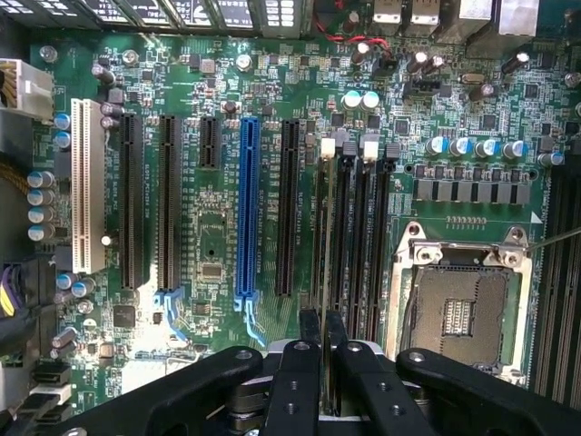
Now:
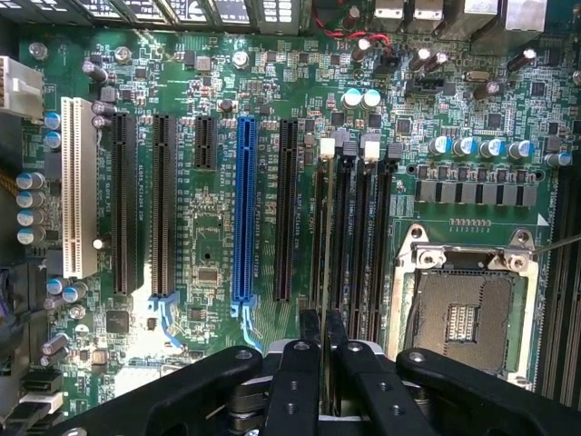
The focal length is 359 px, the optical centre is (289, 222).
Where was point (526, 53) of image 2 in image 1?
[519, 56]
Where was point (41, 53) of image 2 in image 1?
[51, 56]
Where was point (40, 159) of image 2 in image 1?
[50, 158]
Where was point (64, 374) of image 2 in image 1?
[73, 367]
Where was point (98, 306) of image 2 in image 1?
[105, 301]
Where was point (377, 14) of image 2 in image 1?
[375, 18]
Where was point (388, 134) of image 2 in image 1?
[387, 135]
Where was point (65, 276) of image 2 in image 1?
[75, 271]
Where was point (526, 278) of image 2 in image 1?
[520, 274]
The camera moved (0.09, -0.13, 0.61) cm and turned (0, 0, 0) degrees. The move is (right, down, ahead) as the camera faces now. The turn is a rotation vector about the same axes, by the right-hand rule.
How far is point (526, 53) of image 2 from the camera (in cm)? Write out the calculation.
Same point in image 1: (519, 56)
Lens distortion: small
Without the rotation = (519, 56) rotated by (0, 0, 0) degrees = (519, 56)
Parallax in x = 519 − 526 = -7 px, too small to triangulate
Depth ≈ 16.4 cm
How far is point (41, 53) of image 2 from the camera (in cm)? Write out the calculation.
Same point in image 1: (51, 56)
Lens distortion: small
Without the rotation = (51, 56) rotated by (0, 0, 0) degrees = (51, 56)
Parallax in x = 51 − 41 = 10 px
Pixels from centre = 51 − 289 = -238 px
Depth = (focal length × move right − pixels from centre × move ahead) ÷ parallax = (359 × 0.09 − (-238) × 0.61) ÷ 10 = (32.31 − (-145.18)) ÷ 10 = 177.49 ÷ 10 = 17.7 cm
